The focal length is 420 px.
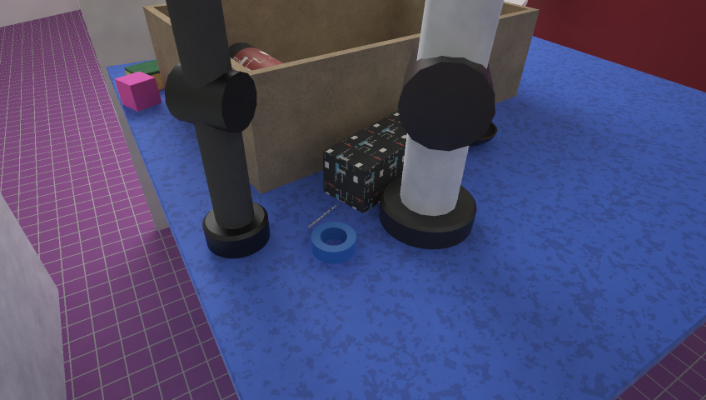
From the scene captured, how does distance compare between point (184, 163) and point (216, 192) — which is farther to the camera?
point (184, 163)

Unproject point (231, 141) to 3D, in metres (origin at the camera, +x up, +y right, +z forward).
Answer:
(0.058, -0.121, 0.420)

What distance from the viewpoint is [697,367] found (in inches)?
41.89

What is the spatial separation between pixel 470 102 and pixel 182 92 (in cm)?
26.8

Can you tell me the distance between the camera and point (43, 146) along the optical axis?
1844mm

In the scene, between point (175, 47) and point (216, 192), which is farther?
point (175, 47)

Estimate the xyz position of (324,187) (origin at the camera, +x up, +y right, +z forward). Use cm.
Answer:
(1.8, -4.1, 59.5)

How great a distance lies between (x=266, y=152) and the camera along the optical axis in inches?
22.21

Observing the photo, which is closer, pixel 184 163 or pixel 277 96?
pixel 277 96

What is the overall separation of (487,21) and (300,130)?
0.943 feet

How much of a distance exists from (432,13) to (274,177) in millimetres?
311

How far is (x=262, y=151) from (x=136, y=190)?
1.259m

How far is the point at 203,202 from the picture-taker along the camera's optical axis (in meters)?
0.576

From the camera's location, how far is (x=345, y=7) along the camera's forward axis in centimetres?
98.1

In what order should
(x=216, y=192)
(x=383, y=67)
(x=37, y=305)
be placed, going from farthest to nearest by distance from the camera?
(x=37, y=305) → (x=383, y=67) → (x=216, y=192)

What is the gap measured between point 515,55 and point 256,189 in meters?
0.566

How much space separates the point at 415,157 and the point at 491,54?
0.407 meters

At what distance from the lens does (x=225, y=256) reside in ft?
1.593

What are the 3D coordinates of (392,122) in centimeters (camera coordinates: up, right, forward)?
(11.7, 5.9, 63.1)

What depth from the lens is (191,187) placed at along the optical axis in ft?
1.975

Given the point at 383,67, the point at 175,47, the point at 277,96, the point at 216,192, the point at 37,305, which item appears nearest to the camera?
the point at 216,192

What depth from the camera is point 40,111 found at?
2.111 meters

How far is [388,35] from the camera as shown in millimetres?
1101
